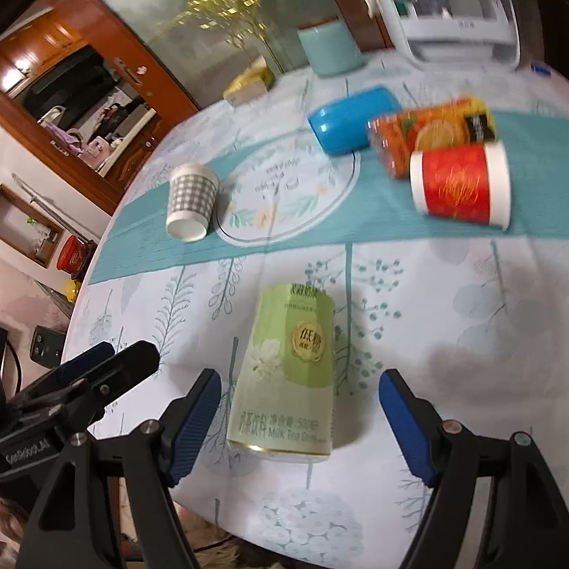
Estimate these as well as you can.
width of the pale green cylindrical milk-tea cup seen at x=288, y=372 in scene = 0.055 m
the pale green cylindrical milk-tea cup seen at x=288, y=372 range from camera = 0.142 m
